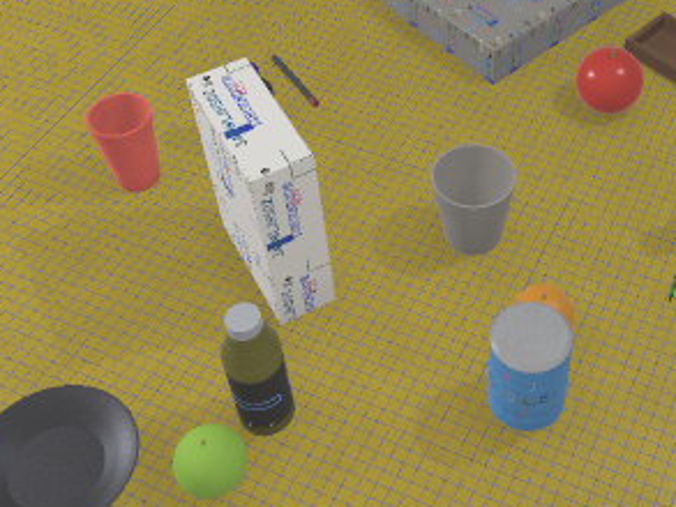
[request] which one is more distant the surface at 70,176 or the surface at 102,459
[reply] The surface at 70,176, it's more distant.
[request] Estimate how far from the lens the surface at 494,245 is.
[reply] Close to 45.2 in.
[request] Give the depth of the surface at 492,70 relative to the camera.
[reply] Estimated at 50.7 in.
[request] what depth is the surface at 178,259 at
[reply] I'd estimate 46.6 in.
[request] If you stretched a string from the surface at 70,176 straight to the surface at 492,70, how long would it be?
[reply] About 19.7 in apart.
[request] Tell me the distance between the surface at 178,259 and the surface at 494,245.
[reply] Somewhere around 13.1 in.
